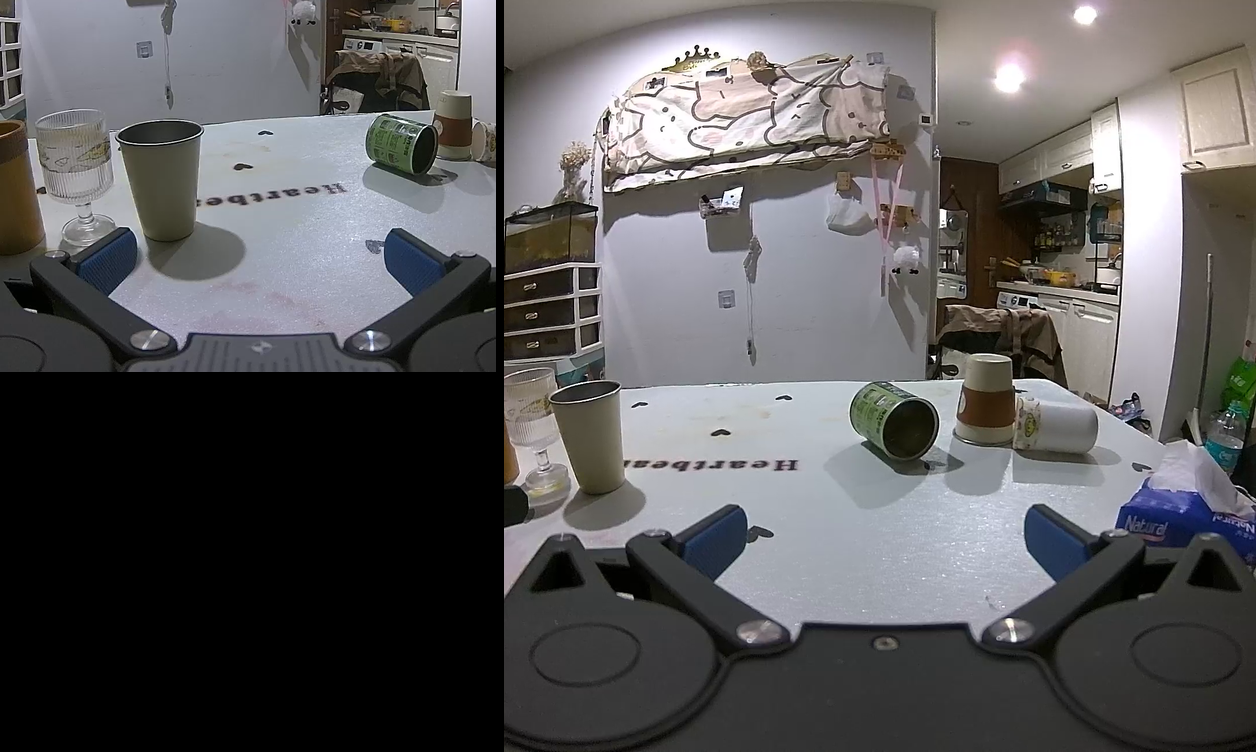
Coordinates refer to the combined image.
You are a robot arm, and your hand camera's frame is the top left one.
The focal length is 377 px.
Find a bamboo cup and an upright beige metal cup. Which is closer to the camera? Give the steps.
Bamboo cup: at (0, 184), depth: about 28.5 cm
Upright beige metal cup: at (164, 179), depth: about 32.5 cm
Compare the depths: 28.5 < 32.5
Closer to the camera: bamboo cup
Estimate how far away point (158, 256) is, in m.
0.33
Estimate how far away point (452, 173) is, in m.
0.50
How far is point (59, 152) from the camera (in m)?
0.30
